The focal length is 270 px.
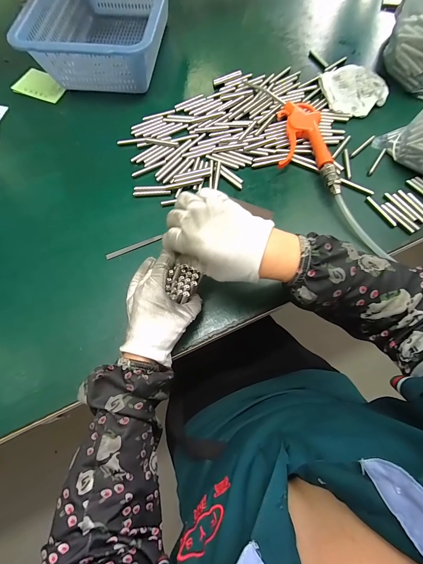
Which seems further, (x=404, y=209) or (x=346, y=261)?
(x=404, y=209)

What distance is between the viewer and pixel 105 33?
57.8cm

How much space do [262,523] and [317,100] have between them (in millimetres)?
583

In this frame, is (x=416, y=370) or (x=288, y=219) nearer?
(x=416, y=370)

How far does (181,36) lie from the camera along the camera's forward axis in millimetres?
557

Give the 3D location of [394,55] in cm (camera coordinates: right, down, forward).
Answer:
(31.8, -39.4, 43.8)

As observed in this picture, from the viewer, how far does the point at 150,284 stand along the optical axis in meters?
0.31

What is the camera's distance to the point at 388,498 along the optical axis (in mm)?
162

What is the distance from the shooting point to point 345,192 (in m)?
0.40

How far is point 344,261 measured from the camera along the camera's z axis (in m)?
0.25

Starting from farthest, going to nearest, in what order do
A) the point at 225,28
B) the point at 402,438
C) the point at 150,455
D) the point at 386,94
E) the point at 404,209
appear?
the point at 225,28 > the point at 386,94 > the point at 404,209 > the point at 150,455 > the point at 402,438

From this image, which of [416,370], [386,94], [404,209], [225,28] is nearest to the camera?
[416,370]

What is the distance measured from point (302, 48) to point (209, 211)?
51.6 centimetres

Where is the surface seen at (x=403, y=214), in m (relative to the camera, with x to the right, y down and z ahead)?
(0.282, -0.100, 0.378)

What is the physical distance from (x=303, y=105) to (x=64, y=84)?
434 mm

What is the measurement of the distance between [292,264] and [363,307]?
0.09m

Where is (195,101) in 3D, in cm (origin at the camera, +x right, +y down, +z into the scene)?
(-2.7, -33.0, 48.5)

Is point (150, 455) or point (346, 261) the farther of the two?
point (150, 455)

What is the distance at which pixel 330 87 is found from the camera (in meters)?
0.46

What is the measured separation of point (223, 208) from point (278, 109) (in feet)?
1.04

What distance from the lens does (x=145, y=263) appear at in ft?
1.24

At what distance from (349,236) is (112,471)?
391 millimetres

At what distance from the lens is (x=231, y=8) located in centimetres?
59.5
